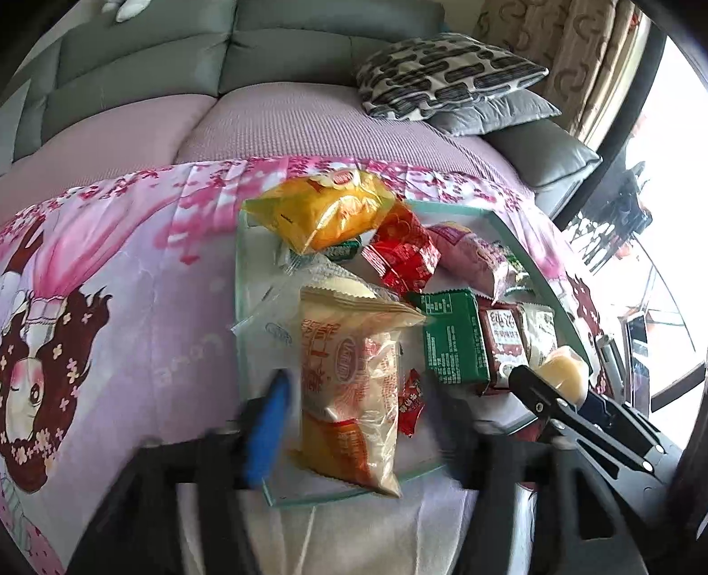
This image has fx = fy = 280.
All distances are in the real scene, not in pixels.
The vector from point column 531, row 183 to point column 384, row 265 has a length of 59.9 cm.
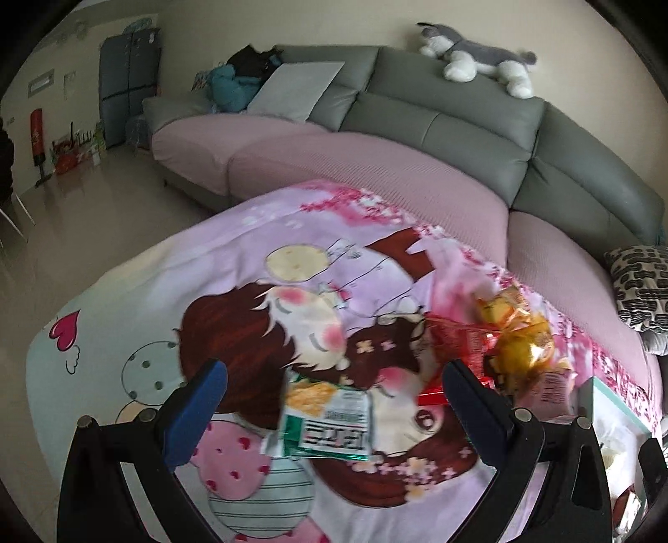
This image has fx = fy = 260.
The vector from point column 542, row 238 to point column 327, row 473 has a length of 74.8 cm.
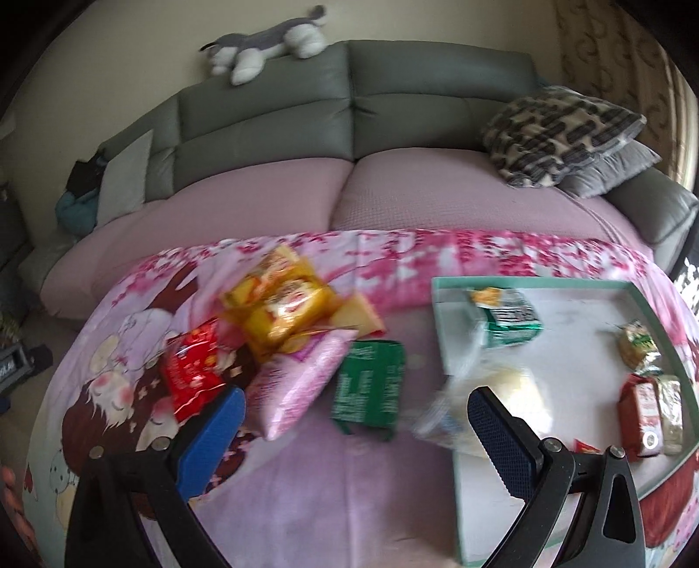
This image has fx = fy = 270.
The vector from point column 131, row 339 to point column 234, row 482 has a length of 22.6 cm.
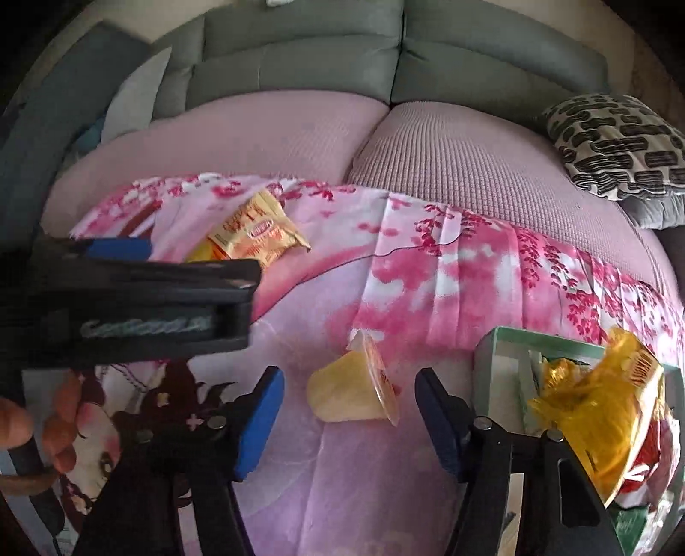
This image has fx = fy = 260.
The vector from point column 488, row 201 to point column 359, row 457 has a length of 27.5 cm.
